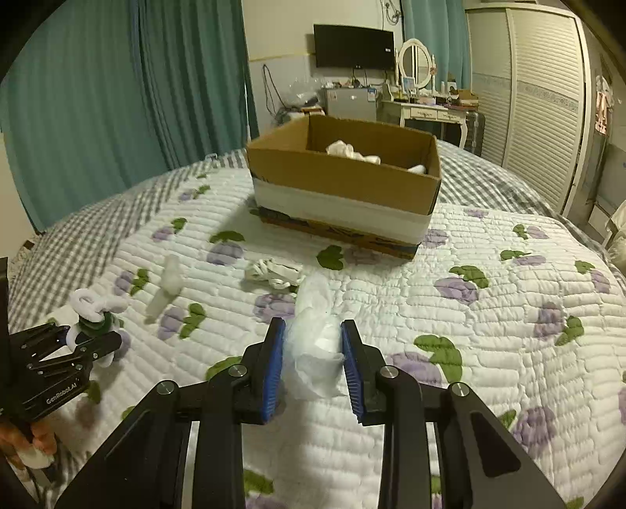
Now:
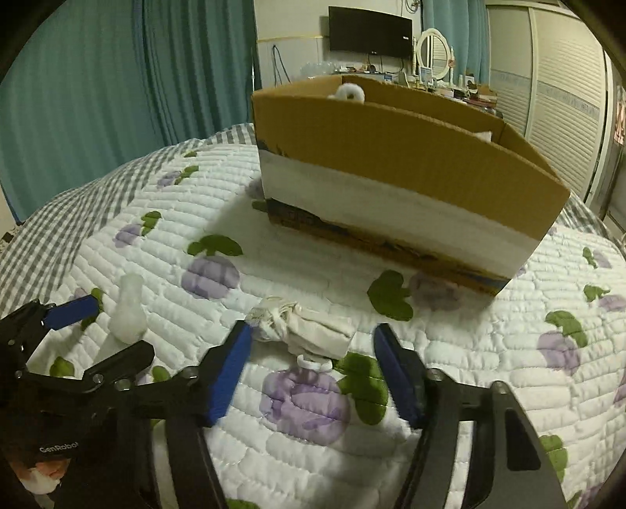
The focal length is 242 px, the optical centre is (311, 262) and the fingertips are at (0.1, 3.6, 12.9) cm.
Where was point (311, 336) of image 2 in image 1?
[279, 271]
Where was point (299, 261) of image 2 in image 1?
[278, 242]
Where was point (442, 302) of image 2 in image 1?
[363, 260]
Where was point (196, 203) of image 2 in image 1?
[211, 211]
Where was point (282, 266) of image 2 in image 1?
[268, 245]
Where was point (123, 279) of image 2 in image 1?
[166, 259]
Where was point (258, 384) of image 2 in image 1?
[252, 302]
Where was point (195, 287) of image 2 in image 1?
[215, 260]
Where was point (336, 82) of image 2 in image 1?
[304, 121]
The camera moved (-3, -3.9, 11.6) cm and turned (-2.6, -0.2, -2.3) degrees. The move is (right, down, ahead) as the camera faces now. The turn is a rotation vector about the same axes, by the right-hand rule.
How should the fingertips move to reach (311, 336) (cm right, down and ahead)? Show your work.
Match in image 1: (279, 271)
Lens distortion: small
Without the rotation = (279, 271) rotated by (2.6, 0.2, 2.3) degrees = (280, 259)
Shift in y = 259 − 336 = -77 px
Pixels from centre = 259 − 262 = -3 px
Depth = (focal length × move down − pixels from centre × move ahead) / shift = (242 × (-3.9) − (-3) × 11.6) / (-77) = (-943.8 − (-34.8)) / (-77) = -909 / (-77) = 11.8 cm
Right of the camera = (x − centre x) × depth / focal length = (311 − 311) × 11.8 / 242 = 0.0 cm
Down from the camera = (y − centre y) × depth / focal length = (336 − 262) × 11.8 / 242 = 3.6 cm
Offset = (right, down, depth) − fingertips = (0.0, 3.6, 11.8) − (0.1, 3.6, 12.9) = (-0.1, 0.0, -1.1) cm
Would closing now pinch that exact spot? yes
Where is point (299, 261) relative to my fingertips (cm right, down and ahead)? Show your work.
Match in image 1: (278, 242)
Lens distortion: small
Without the rotation = (278, 242) rotated by (2.6, 0.2, 2.3) degrees = (280, 230)
Shift in y = 230 − 261 = -31 px
Pixels from centre = 230 − 262 = -32 px
Depth = (focal length × move down − pixels from centre × move ahead) / shift = (242 × (-3.9) − (-32) × 11.6) / (-31) = (-943.8 − (-371.2)) / (-31) = -572.6 / (-31) = 18.5 cm
Right of the camera = (x − centre x) × depth / focal length = (299 − 311) × 18.5 / 242 = -0.9 cm
Down from the camera = (y − centre y) × depth / focal length = (261 − 262) × 18.5 / 242 = -0.1 cm
Offset = (right, down, depth) − fingertips = (-0.9, -0.1, 18.5) − (0.1, 3.6, 12.9) = (-1.0, -3.7, 5.6) cm
Would closing now pinch that exact spot? no
